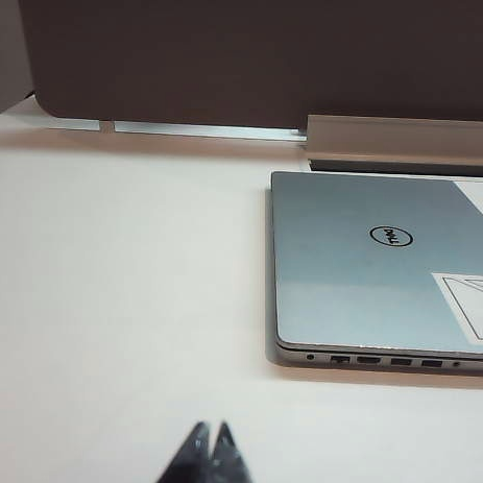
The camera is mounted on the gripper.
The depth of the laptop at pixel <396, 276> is 393 mm.
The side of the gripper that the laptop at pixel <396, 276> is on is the right.
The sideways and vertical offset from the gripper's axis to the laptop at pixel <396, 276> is 122 mm to the right and 129 mm down.
